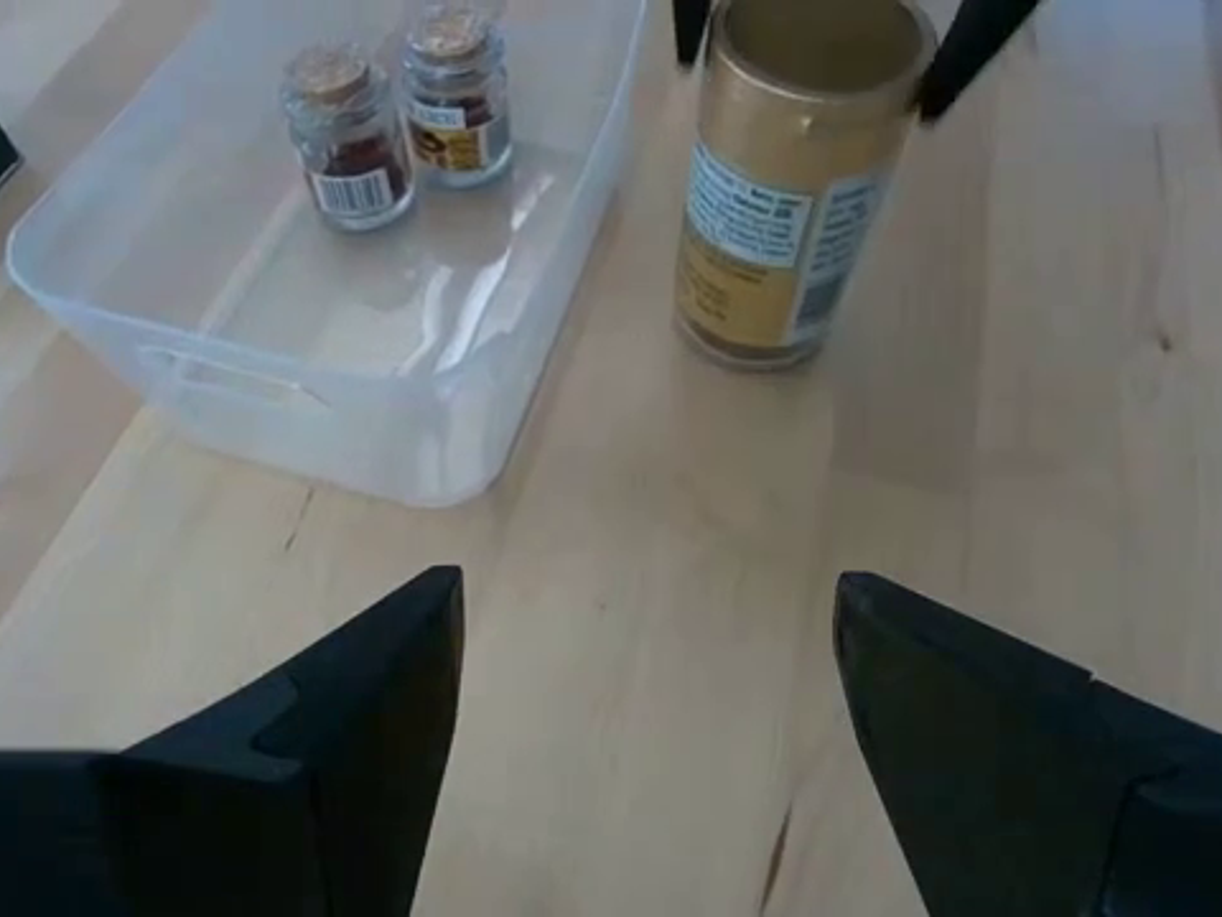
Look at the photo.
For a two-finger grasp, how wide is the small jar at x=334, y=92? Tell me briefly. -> Edge to edge, the small jar at x=334, y=92 spans 3.7 centimeters.
